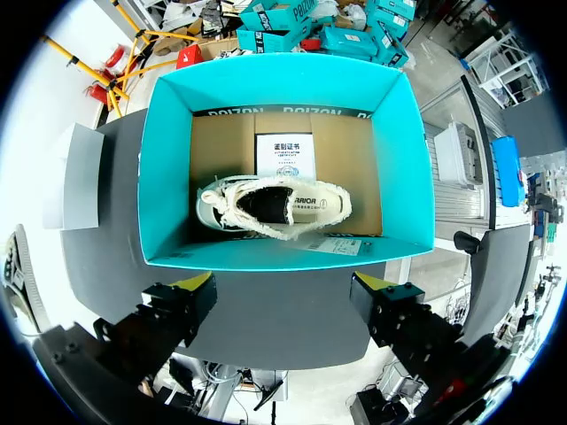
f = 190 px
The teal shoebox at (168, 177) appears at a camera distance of 26 centimetres.
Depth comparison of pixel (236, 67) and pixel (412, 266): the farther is pixel (412, 266).
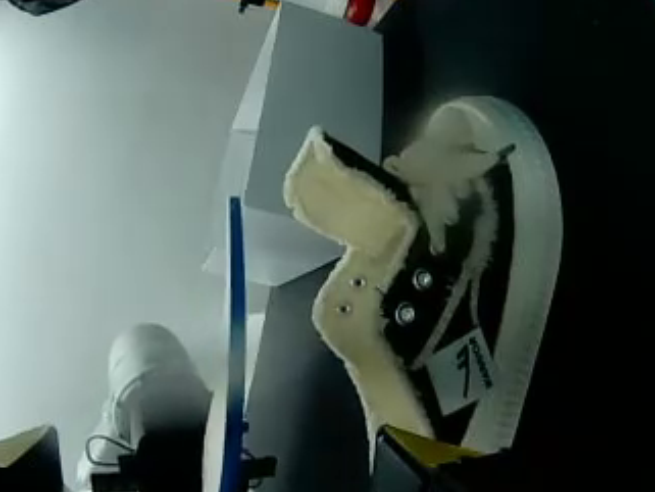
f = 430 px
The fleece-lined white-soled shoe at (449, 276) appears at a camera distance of 20 centimetres.
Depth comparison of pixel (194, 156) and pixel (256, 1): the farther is pixel (194, 156).
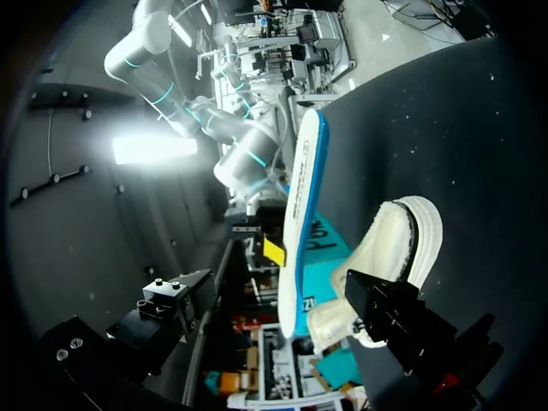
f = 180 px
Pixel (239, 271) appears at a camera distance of 467 centimetres.
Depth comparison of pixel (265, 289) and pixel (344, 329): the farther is pixel (265, 289).
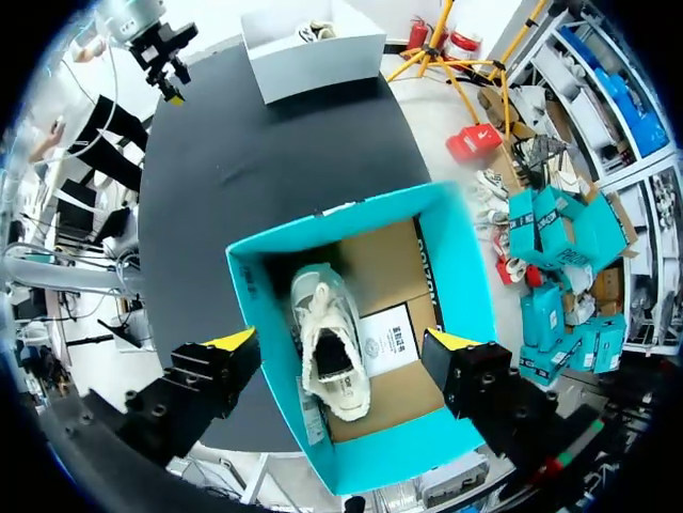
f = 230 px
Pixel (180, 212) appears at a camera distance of 39 centimetres.
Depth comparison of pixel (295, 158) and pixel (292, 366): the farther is pixel (295, 158).
